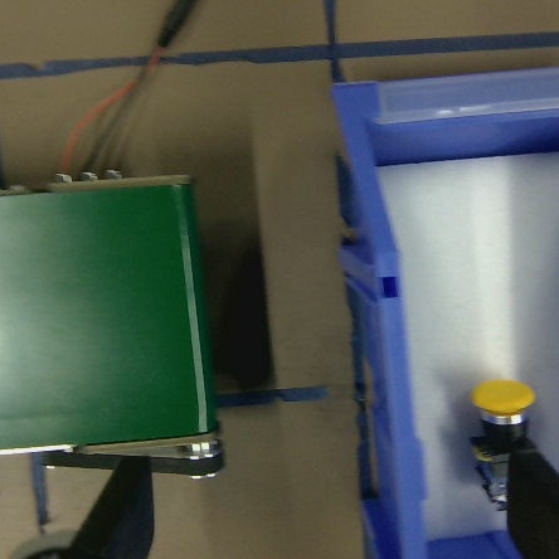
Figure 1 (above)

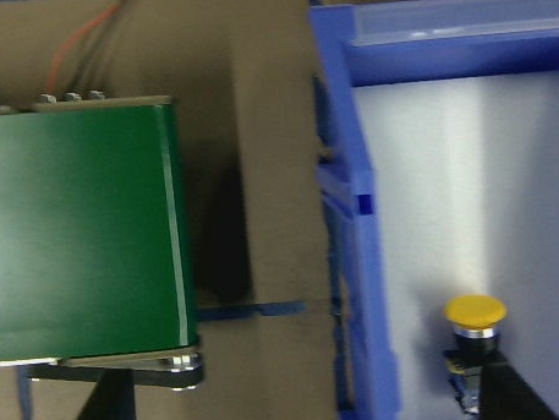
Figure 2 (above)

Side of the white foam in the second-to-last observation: right.
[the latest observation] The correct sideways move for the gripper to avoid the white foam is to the left.
